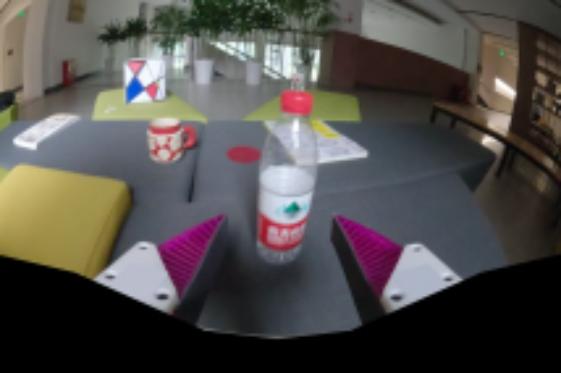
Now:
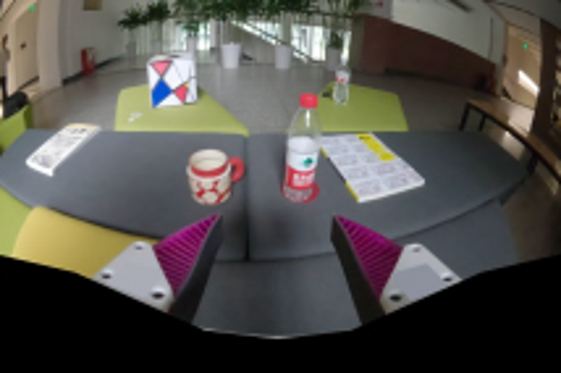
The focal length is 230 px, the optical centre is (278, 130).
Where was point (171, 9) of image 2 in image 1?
[149, 25]
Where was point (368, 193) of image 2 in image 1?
[307, 158]
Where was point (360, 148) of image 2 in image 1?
[305, 129]
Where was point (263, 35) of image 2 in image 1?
[236, 53]
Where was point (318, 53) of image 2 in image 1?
[290, 72]
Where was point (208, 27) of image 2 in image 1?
[184, 46]
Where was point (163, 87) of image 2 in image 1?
[136, 85]
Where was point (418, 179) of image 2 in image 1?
[361, 152]
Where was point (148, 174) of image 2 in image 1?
[116, 145]
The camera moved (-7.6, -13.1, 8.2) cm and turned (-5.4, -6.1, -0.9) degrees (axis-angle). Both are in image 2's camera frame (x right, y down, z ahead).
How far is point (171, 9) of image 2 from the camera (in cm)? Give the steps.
Same point in image 1: (149, 25)
Lens distortion: too large to triangulate
Estimated depth ≈ 512.4 cm
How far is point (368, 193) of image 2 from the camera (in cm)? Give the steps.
Same point in image 1: (307, 158)
Lens distortion: too large to triangulate
Estimated depth ≈ 50.2 cm
